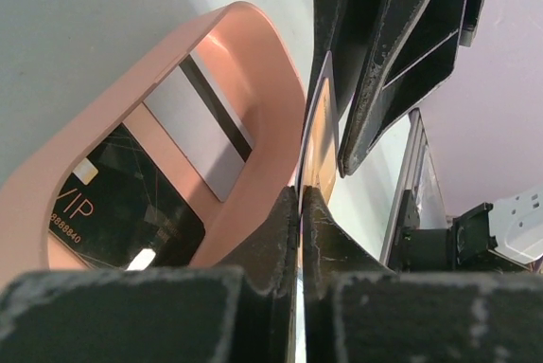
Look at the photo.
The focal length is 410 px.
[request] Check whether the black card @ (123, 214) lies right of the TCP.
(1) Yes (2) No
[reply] (2) No
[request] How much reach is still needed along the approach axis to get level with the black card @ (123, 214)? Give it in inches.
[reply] 0.4 inches
